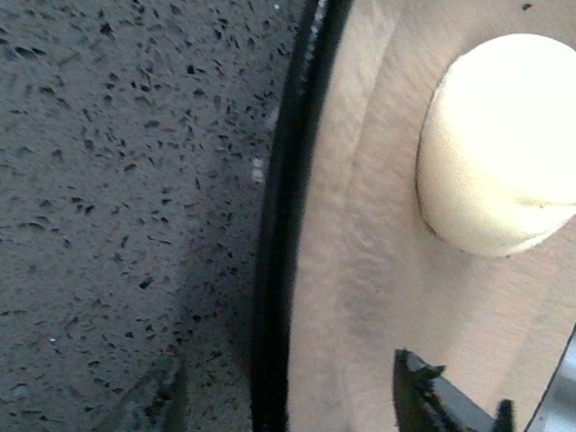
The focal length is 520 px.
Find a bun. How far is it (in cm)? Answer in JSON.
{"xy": [517, 148], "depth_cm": 11.6}
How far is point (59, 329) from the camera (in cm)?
9.8
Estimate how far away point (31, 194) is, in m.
0.088
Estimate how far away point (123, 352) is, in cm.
11.0
